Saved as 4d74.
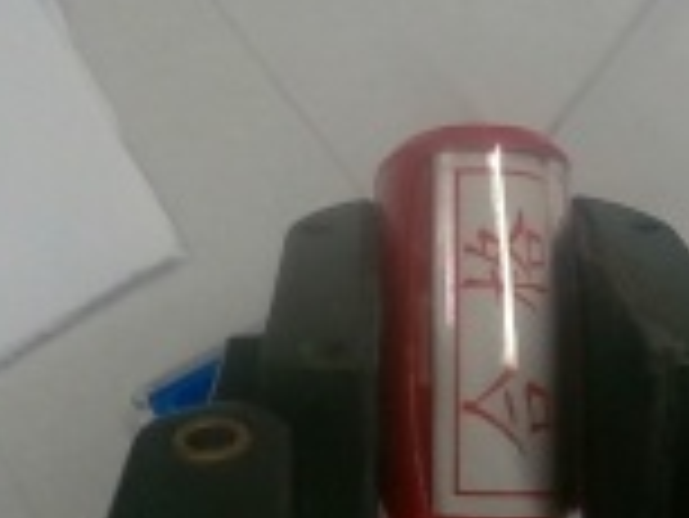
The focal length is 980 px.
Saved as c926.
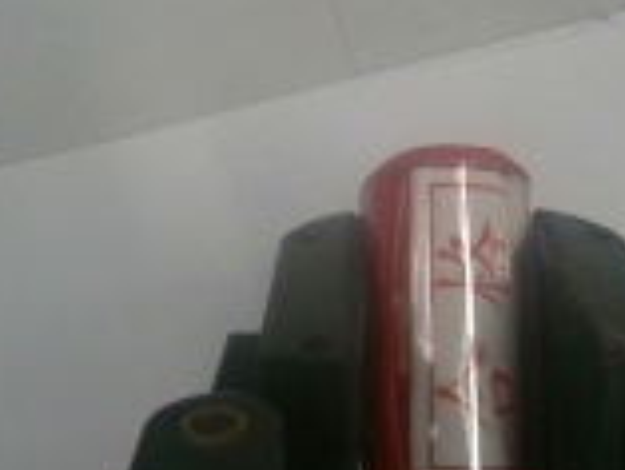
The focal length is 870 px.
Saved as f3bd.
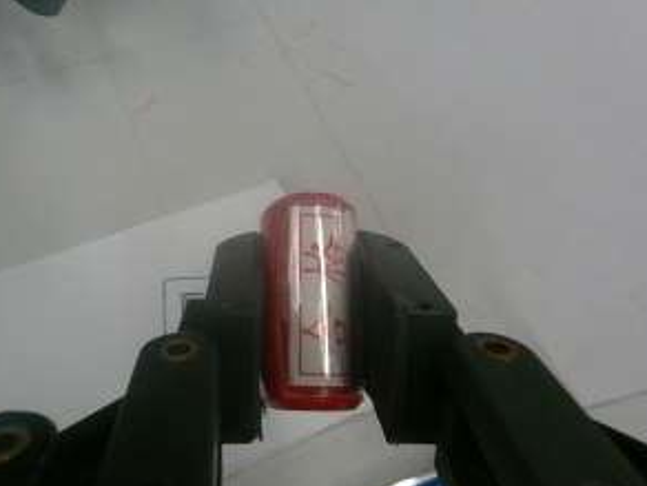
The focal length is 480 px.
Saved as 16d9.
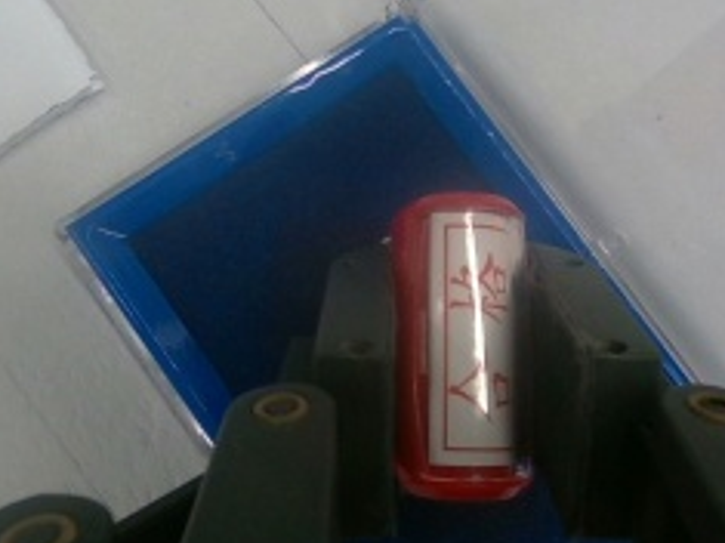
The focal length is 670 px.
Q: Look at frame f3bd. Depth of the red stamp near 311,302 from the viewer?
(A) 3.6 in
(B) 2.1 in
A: (A) 3.6 in
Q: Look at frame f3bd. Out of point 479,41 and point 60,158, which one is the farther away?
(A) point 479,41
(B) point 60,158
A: (A) point 479,41
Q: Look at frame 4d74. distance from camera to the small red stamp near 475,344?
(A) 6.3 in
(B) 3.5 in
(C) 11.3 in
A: (B) 3.5 in
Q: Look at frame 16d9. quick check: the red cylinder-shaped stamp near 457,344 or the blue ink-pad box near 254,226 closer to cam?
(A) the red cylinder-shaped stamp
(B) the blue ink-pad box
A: (A) the red cylinder-shaped stamp
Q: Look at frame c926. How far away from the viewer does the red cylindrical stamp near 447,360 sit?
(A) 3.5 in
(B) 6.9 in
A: (A) 3.5 in
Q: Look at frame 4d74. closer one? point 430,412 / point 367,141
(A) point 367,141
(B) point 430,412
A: (B) point 430,412
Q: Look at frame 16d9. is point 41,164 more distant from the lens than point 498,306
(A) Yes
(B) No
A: (A) Yes
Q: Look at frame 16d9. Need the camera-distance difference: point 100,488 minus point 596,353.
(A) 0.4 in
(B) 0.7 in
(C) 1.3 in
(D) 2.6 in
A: (D) 2.6 in
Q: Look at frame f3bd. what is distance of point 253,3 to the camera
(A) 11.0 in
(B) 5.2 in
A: (A) 11.0 in
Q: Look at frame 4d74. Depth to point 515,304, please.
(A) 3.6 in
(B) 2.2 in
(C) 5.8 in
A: (A) 3.6 in
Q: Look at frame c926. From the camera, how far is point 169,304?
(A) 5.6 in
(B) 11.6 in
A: (A) 5.6 in
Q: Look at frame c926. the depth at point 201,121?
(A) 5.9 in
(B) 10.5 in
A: (A) 5.9 in
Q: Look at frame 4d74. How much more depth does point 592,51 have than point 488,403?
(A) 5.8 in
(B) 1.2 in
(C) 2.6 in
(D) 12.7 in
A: (A) 5.8 in
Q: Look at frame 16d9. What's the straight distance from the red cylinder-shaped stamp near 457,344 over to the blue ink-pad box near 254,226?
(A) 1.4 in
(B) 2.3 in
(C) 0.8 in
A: (B) 2.3 in
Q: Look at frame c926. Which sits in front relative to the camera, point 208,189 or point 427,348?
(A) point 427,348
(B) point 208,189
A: (A) point 427,348
